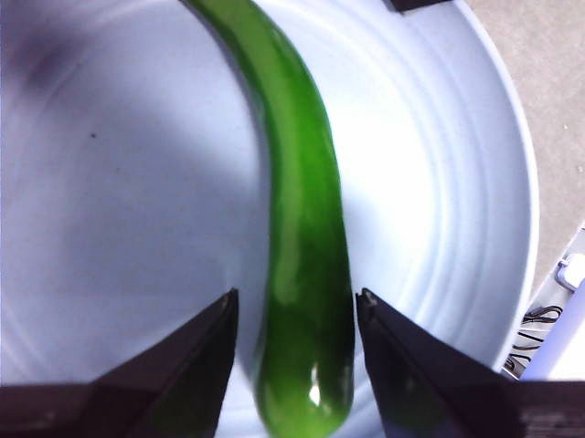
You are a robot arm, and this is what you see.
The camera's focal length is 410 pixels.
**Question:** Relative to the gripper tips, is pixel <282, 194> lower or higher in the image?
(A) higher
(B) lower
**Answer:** (A)

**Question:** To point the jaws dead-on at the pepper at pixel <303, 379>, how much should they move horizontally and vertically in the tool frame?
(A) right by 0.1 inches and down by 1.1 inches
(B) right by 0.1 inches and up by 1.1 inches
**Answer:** (A)

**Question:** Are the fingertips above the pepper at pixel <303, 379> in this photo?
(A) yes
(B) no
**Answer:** (A)

